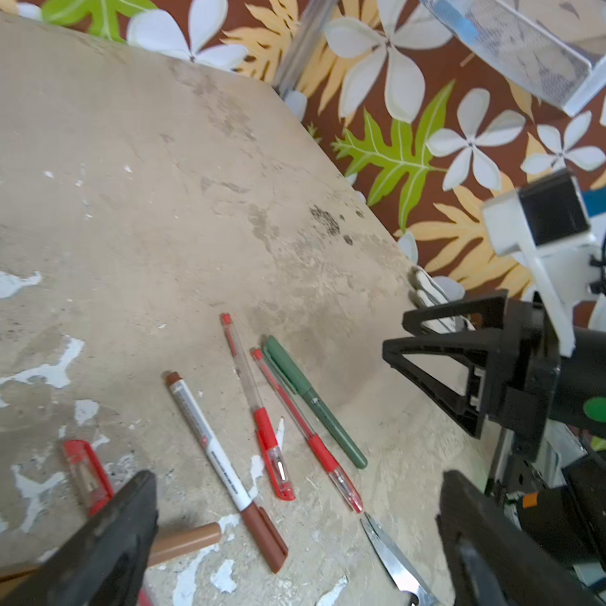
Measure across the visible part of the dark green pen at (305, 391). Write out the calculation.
Physical span ≈ 13.7 cm
Edge pixels: (266, 340), (363, 467)
Apparent span = √((363 - 266)² + (467 - 340)²) = 160 px
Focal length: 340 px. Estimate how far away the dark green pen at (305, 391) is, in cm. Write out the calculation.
Distance from the camera = focal length × physical span / apparent span = 340 × 13.7 / 160 = 29.1 cm
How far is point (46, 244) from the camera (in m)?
0.25
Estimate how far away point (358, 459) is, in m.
0.30
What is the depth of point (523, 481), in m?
0.41
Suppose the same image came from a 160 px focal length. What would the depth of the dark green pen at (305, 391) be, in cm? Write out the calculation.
Distance from the camera = focal length × physical span / apparent span = 160 × 13.7 / 160 = 13.7 cm
